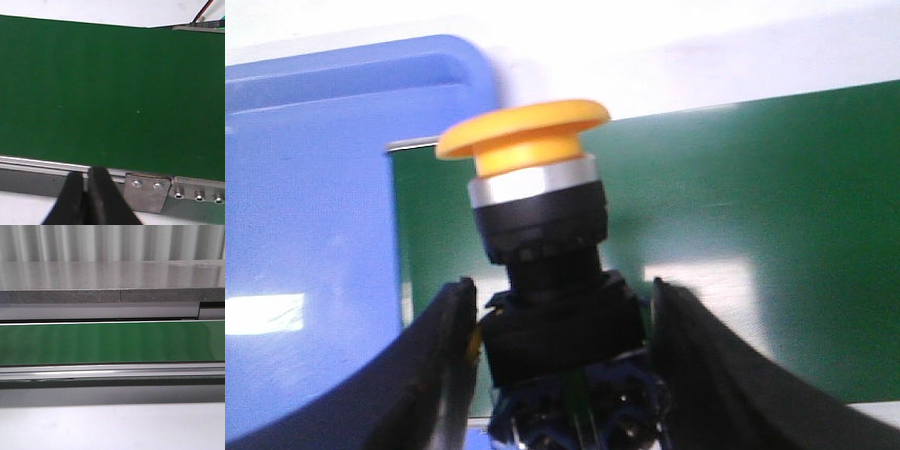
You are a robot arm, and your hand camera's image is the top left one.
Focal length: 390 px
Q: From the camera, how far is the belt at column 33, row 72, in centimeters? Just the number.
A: 33.5
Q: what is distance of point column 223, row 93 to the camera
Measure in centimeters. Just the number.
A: 33.2
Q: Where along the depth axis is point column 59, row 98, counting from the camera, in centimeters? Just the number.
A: 32.1
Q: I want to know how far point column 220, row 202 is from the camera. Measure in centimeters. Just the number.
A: 29.6
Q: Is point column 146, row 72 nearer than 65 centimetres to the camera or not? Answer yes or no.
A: Yes
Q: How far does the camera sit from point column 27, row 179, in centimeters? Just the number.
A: 32.1
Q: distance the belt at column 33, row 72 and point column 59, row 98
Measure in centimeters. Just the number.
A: 3.7
